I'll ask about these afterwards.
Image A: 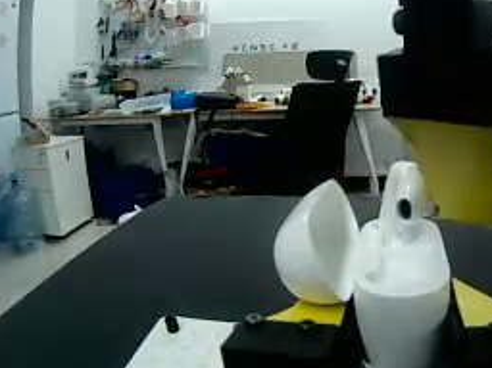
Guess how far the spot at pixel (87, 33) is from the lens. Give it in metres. 3.57 m
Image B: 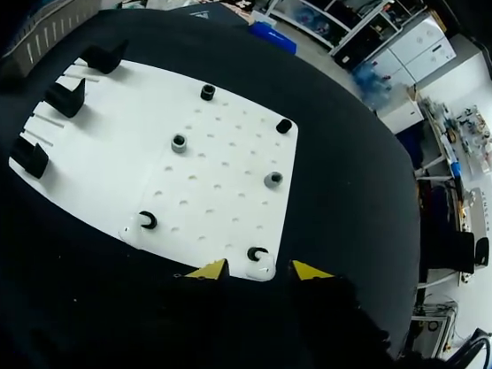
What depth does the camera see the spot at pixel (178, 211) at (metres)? 0.12 m
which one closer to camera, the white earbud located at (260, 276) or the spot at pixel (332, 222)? The white earbud located at (260, 276)
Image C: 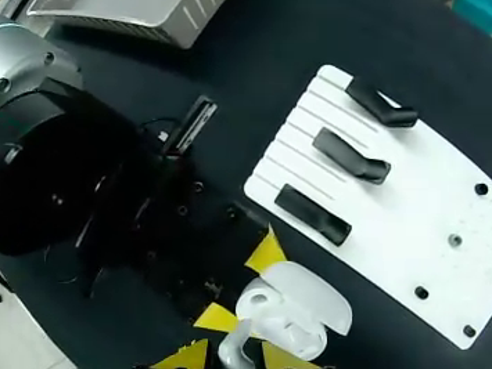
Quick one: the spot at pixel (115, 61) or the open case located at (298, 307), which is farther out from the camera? The spot at pixel (115, 61)
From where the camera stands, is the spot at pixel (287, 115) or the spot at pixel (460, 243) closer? The spot at pixel (460, 243)
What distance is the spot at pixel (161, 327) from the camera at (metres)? 0.30 m
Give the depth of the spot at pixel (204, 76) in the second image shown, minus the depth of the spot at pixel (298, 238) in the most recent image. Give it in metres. -0.09 m
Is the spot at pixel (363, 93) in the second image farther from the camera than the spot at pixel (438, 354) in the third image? Yes
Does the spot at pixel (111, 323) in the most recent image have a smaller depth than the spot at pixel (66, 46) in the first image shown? Yes
